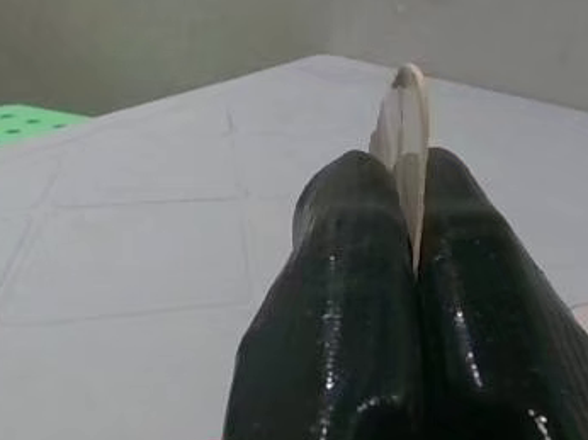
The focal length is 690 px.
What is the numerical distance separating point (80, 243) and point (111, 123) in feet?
0.62

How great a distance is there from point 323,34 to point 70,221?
21.19 inches

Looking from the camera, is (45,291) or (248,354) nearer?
(248,354)

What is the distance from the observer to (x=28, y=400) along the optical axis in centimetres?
26.4

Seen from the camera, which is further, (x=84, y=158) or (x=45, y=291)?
(x=84, y=158)

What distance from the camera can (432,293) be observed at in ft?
0.22

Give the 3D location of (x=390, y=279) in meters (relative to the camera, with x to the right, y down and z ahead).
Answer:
(0.009, 0.005, 0.067)

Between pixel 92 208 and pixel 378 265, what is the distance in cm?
35.5

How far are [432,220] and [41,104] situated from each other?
1117mm

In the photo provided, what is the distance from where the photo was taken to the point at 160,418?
25.8 centimetres

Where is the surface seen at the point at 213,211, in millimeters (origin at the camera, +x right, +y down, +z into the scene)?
(-46, -6, 409)

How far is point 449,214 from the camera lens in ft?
0.24

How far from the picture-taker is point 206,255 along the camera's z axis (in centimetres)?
36.2

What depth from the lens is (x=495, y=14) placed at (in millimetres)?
783

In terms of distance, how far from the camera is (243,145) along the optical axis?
0.51m

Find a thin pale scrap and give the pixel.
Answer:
[408, 104]

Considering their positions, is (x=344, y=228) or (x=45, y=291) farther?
(x=45, y=291)

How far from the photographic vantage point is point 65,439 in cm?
24.8
